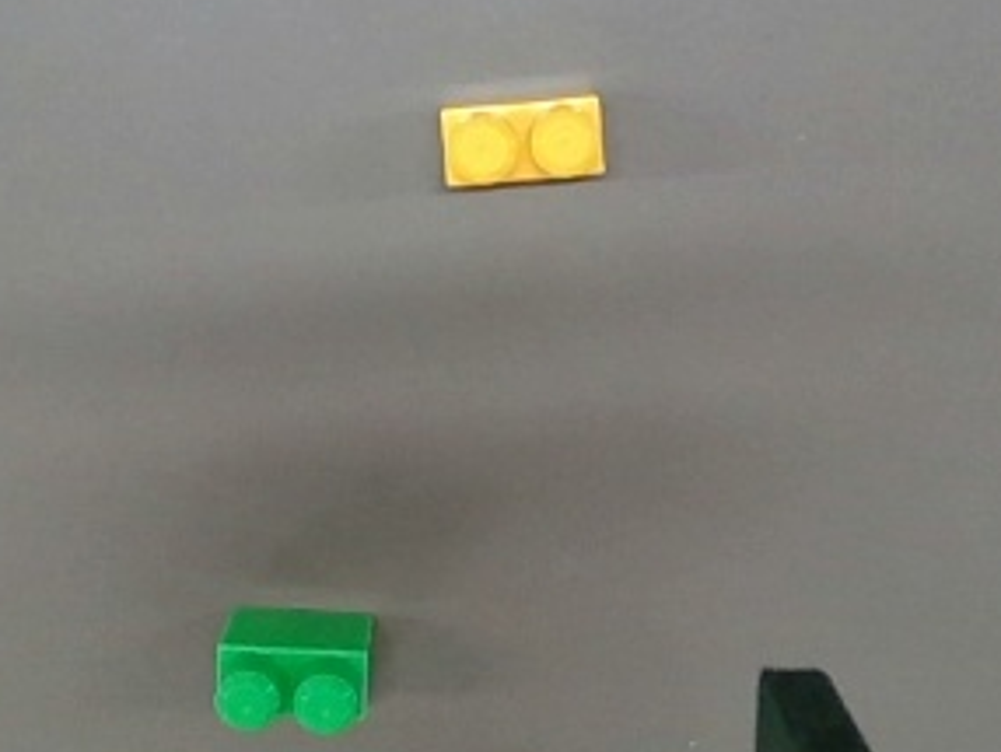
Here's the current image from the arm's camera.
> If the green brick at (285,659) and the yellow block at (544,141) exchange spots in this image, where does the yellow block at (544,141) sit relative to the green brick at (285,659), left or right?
left
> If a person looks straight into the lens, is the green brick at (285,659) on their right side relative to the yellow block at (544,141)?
yes
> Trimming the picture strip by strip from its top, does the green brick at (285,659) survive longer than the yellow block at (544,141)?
yes
